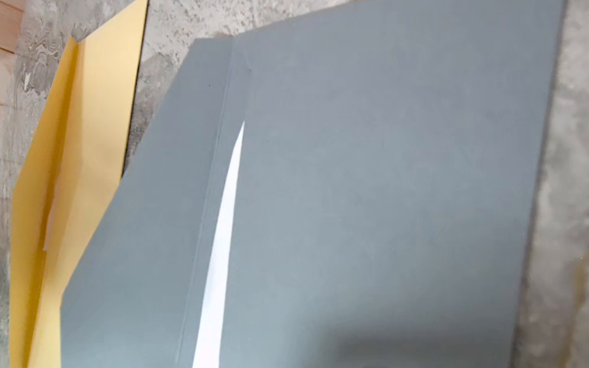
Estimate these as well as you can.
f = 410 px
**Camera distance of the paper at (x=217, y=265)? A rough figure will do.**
Approx. 6 in

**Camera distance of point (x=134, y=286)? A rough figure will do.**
Approx. 7 in

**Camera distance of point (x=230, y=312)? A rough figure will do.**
Approx. 5 in

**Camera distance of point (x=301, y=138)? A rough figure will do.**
Approx. 5 in

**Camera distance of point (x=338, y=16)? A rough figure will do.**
Approx. 5 in

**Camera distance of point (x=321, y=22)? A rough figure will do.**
Approx. 5 in

